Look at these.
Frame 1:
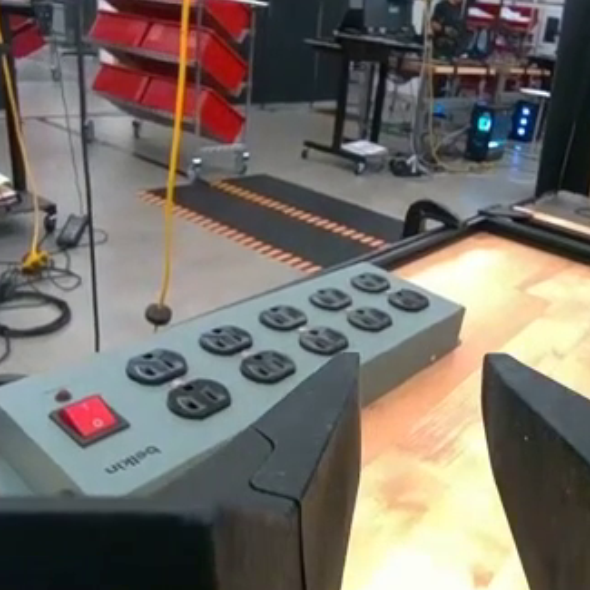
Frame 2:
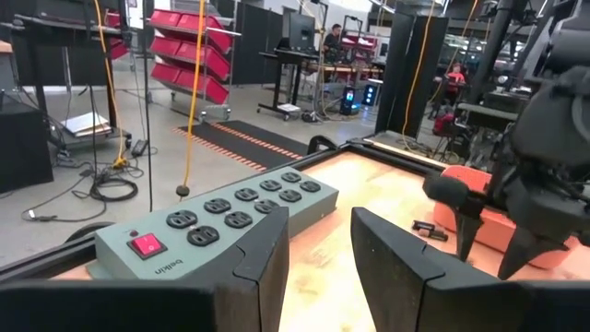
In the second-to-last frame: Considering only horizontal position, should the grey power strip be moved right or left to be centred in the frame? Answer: Right
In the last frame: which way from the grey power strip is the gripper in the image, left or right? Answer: Right
